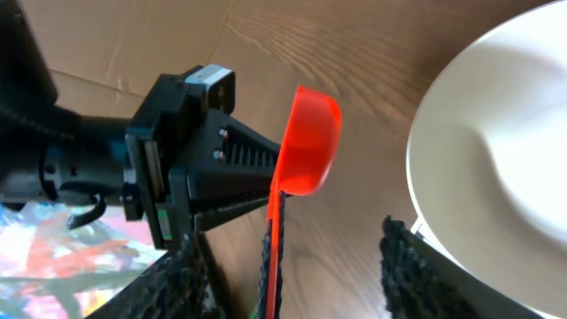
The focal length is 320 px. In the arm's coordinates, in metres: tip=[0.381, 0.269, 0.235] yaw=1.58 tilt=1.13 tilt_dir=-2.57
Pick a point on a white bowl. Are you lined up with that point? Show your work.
White bowl: at (500, 151)
Spot straight below the gripper: (463, 275)
Error right in the picture ~ 0.022 m
Error up in the picture ~ 0.087 m
Picture right, in the arm's axes = (cos(yaw), sin(yaw)) = (cos(1.58), sin(1.58)) = (-0.009, 1.000)
Picture up, in the arm's axes = (-sin(yaw), cos(yaw)) = (-1.000, -0.009)
Move = error right * picture right + error up * picture up = 0.022 * (-0.009, 1.000) + 0.087 * (-1.000, -0.009) = (-0.087, 0.021) m
Goal = tip + move = (0.381, 0.269) + (-0.087, 0.021) = (0.294, 0.290) m
Length of the move = sqrt((-0.087)**2 + 0.021**2) = 0.089 m
Lined up (within 0.02 m)? 0.089 >= 0.02, so no
